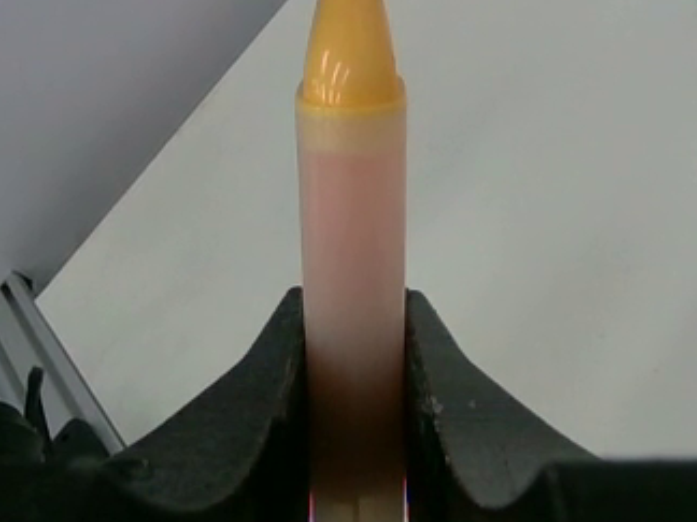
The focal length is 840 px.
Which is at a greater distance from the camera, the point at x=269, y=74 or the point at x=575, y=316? The point at x=269, y=74.
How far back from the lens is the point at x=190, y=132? ~69.5 cm.
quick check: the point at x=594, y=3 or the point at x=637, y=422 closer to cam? The point at x=637, y=422.
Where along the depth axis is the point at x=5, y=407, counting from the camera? ~46.0 cm.
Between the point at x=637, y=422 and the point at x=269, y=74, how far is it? ~41.6 cm.
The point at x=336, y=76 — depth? ~10.1 cm.
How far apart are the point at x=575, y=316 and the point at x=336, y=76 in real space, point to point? ~34.1 cm.
